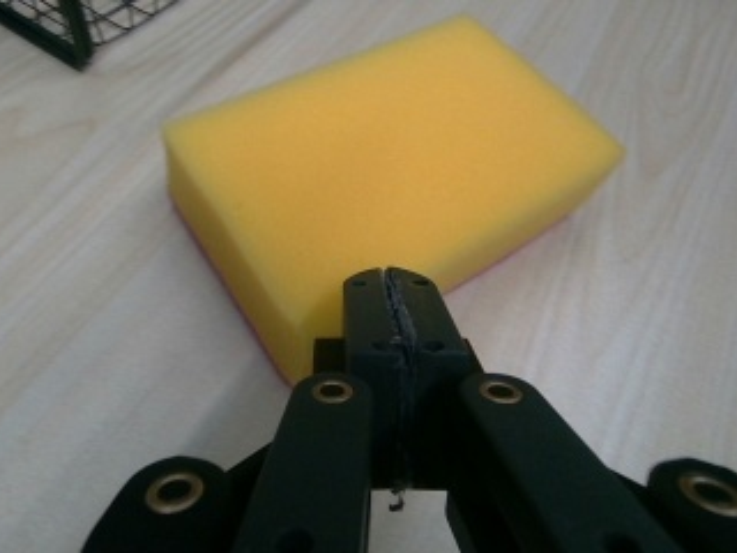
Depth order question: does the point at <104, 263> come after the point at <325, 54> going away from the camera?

No

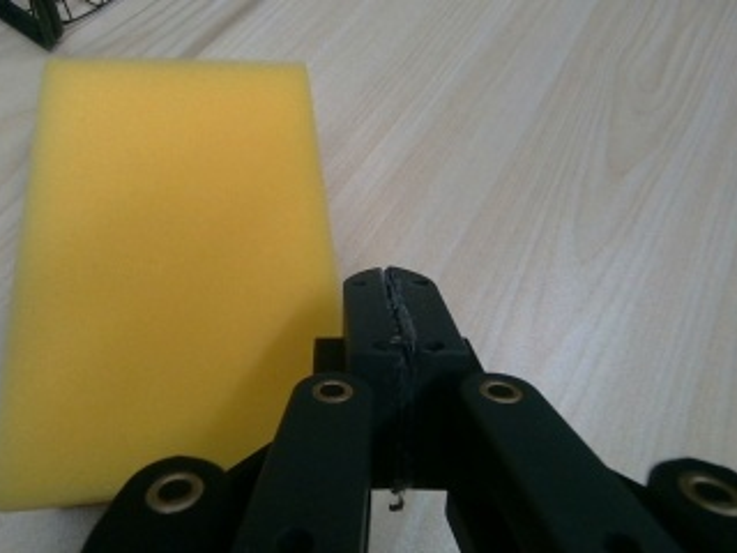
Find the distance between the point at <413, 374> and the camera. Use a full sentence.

In camera coordinates, the point at <413, 374> has a depth of 7.9 centimetres.

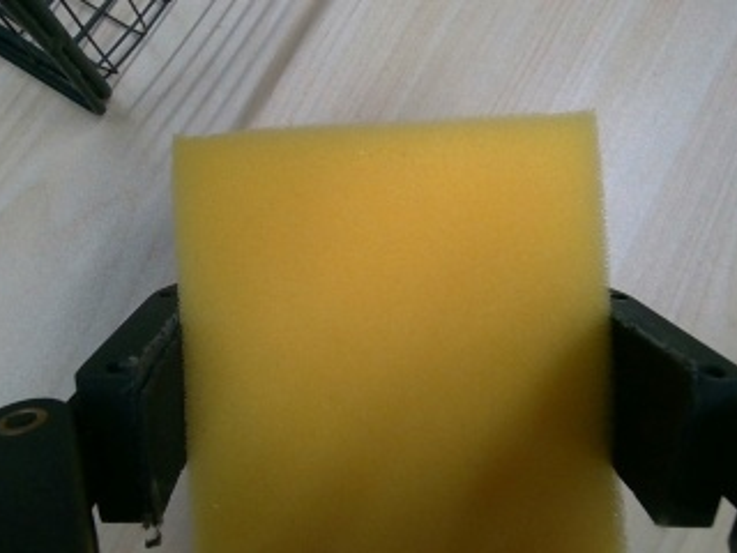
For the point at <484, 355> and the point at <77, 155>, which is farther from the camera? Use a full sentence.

Looking at the point at <484, 355> and the point at <77, 155>, the one further back is the point at <77, 155>.

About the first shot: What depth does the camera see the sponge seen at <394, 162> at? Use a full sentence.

The range from the camera to the sponge seen at <394, 162> is 12.3 centimetres.

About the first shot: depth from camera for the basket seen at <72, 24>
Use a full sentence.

The basket seen at <72, 24> is at a depth of 15.0 centimetres.

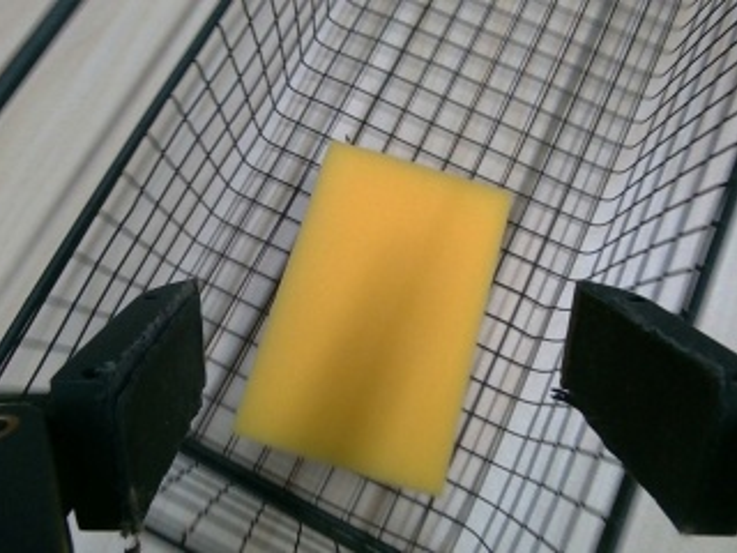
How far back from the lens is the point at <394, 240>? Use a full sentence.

Seen from the camera, the point at <394, 240> lies at a depth of 16.7 centimetres.

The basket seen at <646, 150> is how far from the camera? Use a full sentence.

Seen from the camera, the basket seen at <646, 150> lies at a depth of 22.2 centimetres.

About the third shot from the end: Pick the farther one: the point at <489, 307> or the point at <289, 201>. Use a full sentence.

Checking the point at <489, 307> against the point at <289, 201>, the farther from the camera turns out to be the point at <489, 307>.

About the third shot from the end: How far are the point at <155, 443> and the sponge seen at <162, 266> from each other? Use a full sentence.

The 3D distance between the point at <155, 443> and the sponge seen at <162, 266> comes to 3.8 centimetres.

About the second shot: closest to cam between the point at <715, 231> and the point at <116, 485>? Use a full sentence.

Between the point at <715, 231> and the point at <116, 485>, the one closer to the camera is the point at <116, 485>.

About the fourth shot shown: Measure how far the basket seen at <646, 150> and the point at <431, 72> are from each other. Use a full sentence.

The distance separating the basket seen at <646, 150> and the point at <431, 72> is roughly 9.9 centimetres.

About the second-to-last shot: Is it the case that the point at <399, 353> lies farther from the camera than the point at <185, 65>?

No

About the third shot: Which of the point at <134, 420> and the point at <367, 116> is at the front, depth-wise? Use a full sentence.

Of the point at <134, 420> and the point at <367, 116>, the one in front from the camera's view is the point at <134, 420>.

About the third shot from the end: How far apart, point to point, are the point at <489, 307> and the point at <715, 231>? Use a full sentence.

Measured point to point, the point at <489, 307> and the point at <715, 231> are 10.0 centimetres apart.

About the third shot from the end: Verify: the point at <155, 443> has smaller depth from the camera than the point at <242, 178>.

Yes

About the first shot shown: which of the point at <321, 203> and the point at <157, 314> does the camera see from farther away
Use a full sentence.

Of the point at <321, 203> and the point at <157, 314>, the more remote from the camera is the point at <157, 314>.

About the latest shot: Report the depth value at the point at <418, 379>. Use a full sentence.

The camera sees the point at <418, 379> at a depth of 15.9 centimetres.

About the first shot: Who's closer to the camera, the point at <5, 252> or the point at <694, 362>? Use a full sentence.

Comparing the point at <5, 252> with the point at <694, 362>, the nearer to the camera is the point at <5, 252>.

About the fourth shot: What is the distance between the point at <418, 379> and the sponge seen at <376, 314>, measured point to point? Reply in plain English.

Straight-line distance, the point at <418, 379> to the sponge seen at <376, 314>: 2.4 centimetres.

